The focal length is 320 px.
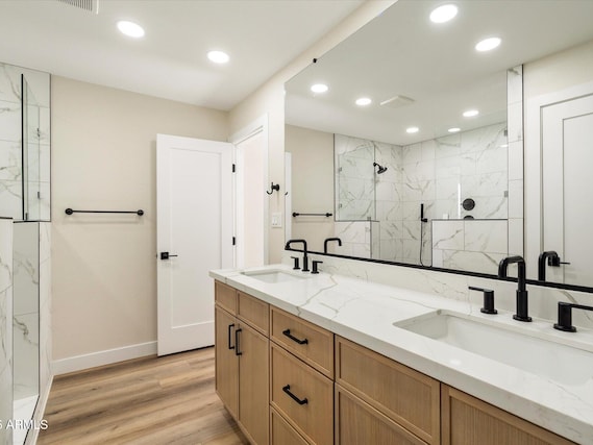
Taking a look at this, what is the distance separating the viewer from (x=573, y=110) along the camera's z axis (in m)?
0.97

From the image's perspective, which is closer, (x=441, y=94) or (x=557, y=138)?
(x=557, y=138)

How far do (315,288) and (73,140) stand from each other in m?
2.54

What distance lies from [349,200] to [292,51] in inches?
46.1

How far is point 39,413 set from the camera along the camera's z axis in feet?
6.65

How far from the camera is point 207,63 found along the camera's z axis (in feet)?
7.98

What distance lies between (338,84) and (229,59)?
92 cm

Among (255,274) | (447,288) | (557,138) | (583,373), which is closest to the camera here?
(583,373)

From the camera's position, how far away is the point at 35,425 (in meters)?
1.91

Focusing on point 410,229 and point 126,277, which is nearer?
point 410,229

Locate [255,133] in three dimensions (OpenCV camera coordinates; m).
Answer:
(-0.37, -0.82, 2.93)

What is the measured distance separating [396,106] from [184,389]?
96.1 inches

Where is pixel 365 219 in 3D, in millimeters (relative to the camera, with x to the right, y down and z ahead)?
(408, -19, 1849)

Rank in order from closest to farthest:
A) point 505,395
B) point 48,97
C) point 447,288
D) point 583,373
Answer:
point 505,395, point 583,373, point 447,288, point 48,97

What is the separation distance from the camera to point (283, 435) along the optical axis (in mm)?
1338

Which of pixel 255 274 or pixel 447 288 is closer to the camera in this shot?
pixel 447 288

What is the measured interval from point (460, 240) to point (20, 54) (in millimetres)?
3129

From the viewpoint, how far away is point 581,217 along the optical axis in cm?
96

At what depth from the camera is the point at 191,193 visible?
10.4ft

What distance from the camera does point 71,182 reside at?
2.75m

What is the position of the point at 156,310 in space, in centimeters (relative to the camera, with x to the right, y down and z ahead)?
(-135, 85, 311)

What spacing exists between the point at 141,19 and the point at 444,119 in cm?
183

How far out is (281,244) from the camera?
2.56 metres
